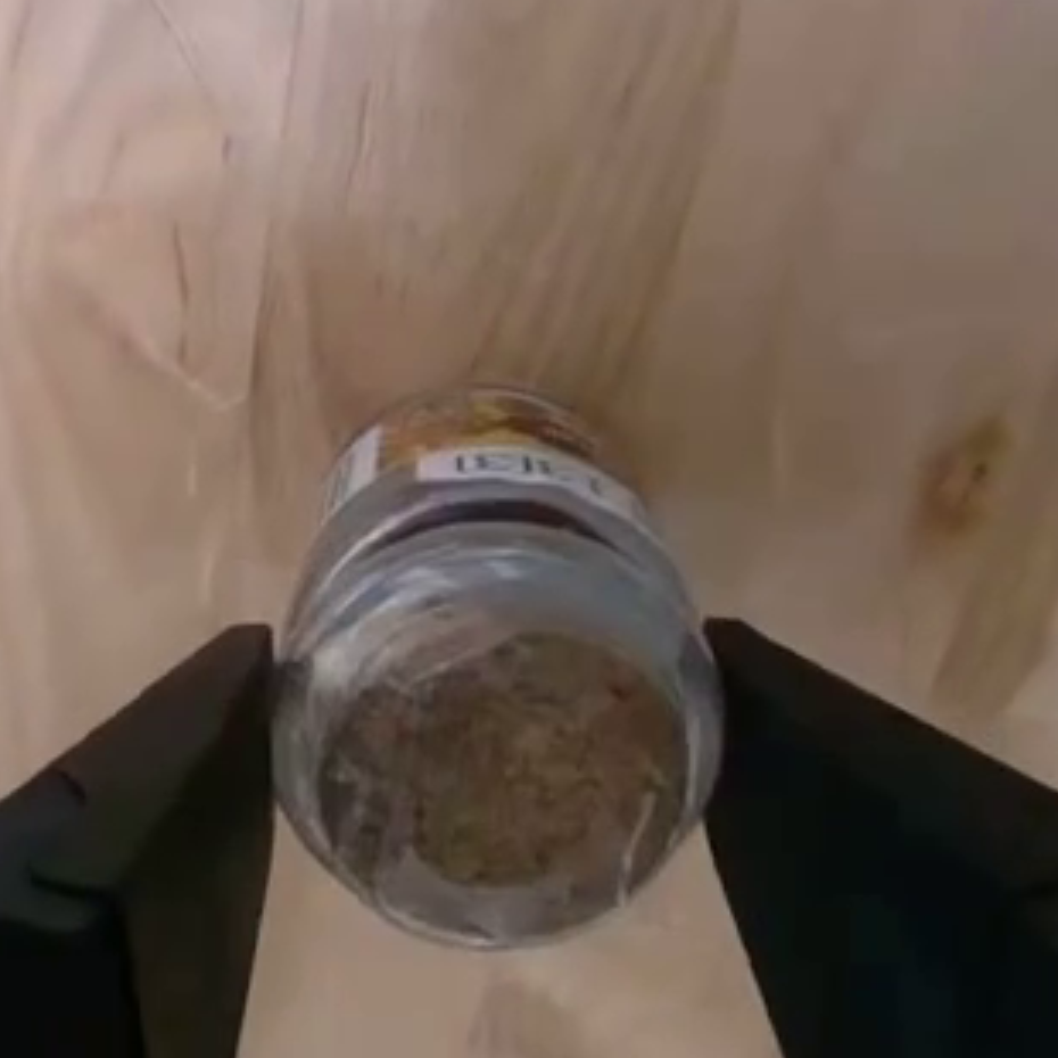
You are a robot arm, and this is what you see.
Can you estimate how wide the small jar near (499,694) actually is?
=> ~3.6 cm.
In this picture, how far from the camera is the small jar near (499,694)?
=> ~8.8 cm.
